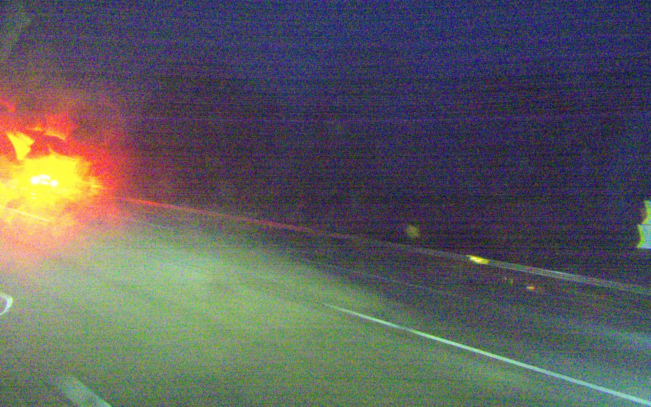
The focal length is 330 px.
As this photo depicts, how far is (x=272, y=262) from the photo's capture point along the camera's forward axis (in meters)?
9.62

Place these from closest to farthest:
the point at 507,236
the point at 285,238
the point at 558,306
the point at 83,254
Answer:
the point at 83,254 → the point at 558,306 → the point at 285,238 → the point at 507,236

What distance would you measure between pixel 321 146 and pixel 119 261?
21.0 meters

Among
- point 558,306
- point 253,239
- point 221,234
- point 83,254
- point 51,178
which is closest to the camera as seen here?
point 83,254

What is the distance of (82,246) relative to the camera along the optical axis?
8116 millimetres

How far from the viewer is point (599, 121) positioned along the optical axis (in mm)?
1145

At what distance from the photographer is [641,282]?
46.3 feet

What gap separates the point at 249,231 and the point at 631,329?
887 inches

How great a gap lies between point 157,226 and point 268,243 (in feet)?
15.9

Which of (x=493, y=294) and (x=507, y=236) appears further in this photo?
(x=507, y=236)

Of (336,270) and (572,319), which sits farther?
(336,270)

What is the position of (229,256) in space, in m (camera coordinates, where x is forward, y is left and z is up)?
(9.56, 2.78, -1.20)

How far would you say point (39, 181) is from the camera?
3256cm

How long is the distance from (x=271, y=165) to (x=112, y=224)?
19.5 metres

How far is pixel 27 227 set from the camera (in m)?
9.92

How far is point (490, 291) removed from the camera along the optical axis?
10.2 metres

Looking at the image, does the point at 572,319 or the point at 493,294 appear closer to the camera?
the point at 572,319

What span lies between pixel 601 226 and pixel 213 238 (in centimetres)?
3769

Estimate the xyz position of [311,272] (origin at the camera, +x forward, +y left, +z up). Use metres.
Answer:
(8.81, 0.41, -1.51)

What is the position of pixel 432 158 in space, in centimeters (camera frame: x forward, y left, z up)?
(2703, -853, 420)

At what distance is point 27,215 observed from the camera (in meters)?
12.4

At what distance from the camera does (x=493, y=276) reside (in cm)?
1660

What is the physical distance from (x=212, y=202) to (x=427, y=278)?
99.3ft
